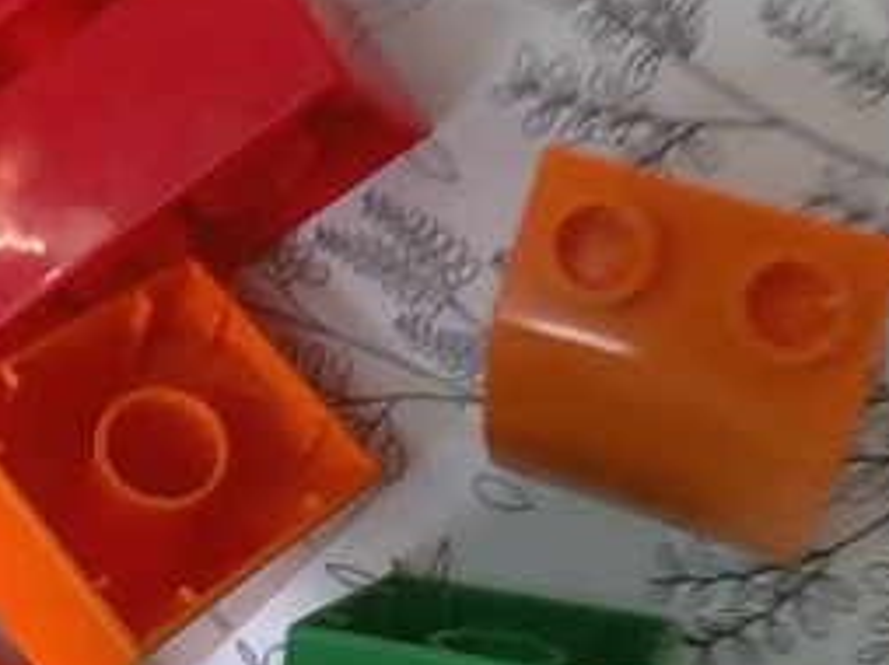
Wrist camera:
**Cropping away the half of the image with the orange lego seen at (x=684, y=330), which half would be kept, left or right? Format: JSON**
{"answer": "left"}

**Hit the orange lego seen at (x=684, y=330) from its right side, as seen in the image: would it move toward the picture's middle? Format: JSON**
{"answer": "yes"}

